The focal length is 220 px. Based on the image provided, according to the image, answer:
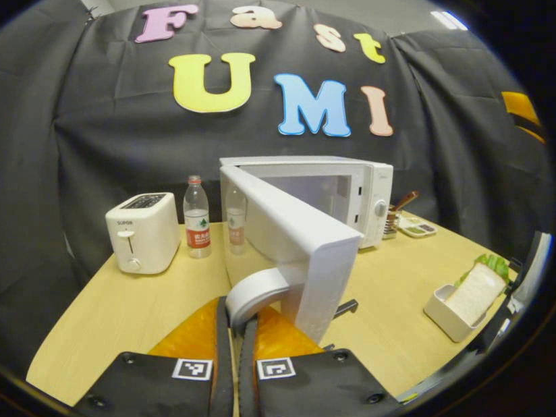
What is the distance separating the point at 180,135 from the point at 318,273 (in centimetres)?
75.0

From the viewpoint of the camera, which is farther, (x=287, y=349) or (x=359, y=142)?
(x=359, y=142)

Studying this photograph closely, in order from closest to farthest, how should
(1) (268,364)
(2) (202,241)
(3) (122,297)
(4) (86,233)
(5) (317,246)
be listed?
1. (1) (268,364)
2. (5) (317,246)
3. (3) (122,297)
4. (2) (202,241)
5. (4) (86,233)

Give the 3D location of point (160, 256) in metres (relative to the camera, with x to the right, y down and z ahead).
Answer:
(-0.263, 0.127, 0.428)

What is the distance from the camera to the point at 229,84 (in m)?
0.696

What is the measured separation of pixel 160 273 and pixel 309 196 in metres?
0.449

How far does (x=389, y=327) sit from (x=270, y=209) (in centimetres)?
35.5

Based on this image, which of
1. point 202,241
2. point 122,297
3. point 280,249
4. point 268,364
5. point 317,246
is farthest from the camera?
point 202,241

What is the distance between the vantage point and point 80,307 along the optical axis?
25.0 cm

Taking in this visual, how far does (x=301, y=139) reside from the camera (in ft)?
2.826

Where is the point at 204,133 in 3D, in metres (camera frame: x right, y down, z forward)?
(-0.259, -0.314, 0.707)

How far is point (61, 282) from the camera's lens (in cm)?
44.6

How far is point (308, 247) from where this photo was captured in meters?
0.110

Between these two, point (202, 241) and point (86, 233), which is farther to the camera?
point (86, 233)

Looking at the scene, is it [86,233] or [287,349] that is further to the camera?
[86,233]

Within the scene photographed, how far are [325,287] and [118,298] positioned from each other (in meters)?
0.430

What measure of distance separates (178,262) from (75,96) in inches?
33.47

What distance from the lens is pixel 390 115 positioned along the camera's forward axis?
3.274 ft

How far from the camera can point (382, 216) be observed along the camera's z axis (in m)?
0.554

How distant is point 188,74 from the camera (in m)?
0.620

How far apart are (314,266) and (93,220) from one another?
0.905 m

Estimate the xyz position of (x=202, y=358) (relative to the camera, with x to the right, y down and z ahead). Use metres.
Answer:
(-0.028, 0.075, 0.068)

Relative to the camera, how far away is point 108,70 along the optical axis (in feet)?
1.577
